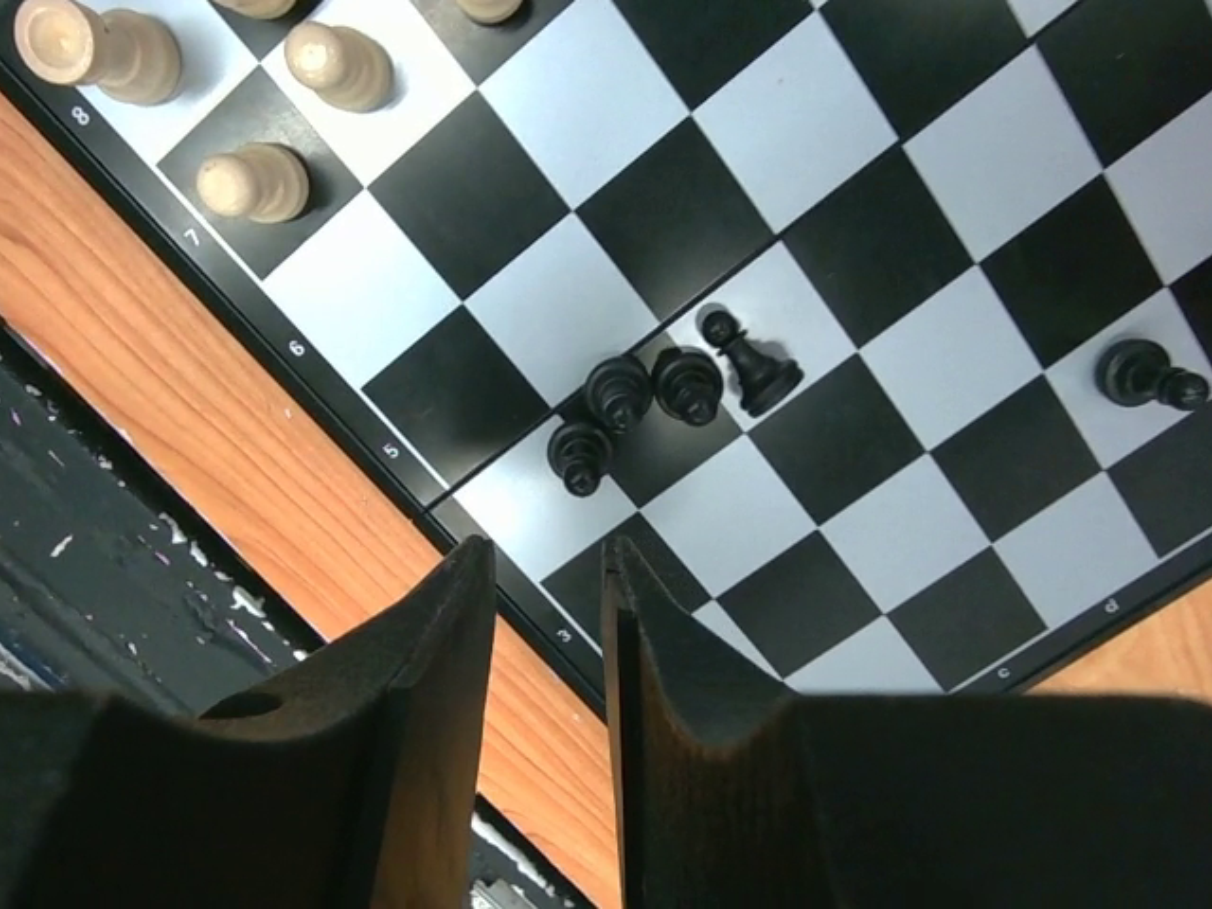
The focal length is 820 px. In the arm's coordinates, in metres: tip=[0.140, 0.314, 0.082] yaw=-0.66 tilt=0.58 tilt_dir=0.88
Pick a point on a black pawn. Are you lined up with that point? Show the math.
Black pawn: pixel (767, 377)
Spot straight below the gripper: (551, 474)
Error right in the image ≈ 0.047 m
Error up in the image ≈ 0.026 m
Image right, in the arm's axes = (cos(yaw), sin(yaw)) = (cos(-0.66), sin(-0.66)) = (0.790, -0.613)
Image up, in the arm's axes = (-sin(yaw), cos(yaw)) = (0.613, 0.790)
Move = error right × image right + error up × image up = 0.047 × (0.790, -0.613) + 0.026 × (0.613, 0.790) = (0.053, -0.008) m
New position = tip + move = (0.140, 0.314) + (0.053, -0.008) = (0.193, 0.306) m
Distance to move = √(0.053² + (-0.008)²) = 0.054 m
Lined up (within 0.02 m)? 0.054 ≥ 0.02, so no
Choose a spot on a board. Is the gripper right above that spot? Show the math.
Board: pixel (968, 190)
Spot straight below the gripper: (551, 474)
Error right in the image ≈ 0.090 m
Error up in the image ≈ 0.065 m
Image right, in the arm's axes = (cos(yaw), sin(yaw)) = (cos(-0.66), sin(-0.66)) = (0.790, -0.613)
Image up, in the arm's axes = (-sin(yaw), cos(yaw)) = (0.613, 0.790)
Move = error right × image right + error up × image up = 0.090 × (0.790, -0.613) + 0.065 × (0.613, 0.790) = (0.111, -0.004) m
New position = tip + move = (0.140, 0.314) + (0.111, -0.004) = (0.251, 0.310) m
Distance to move = √(0.111² + (-0.004)²) = 0.111 m
Lined up (within 0.02 m)? 0.111 ≥ 0.02, so no
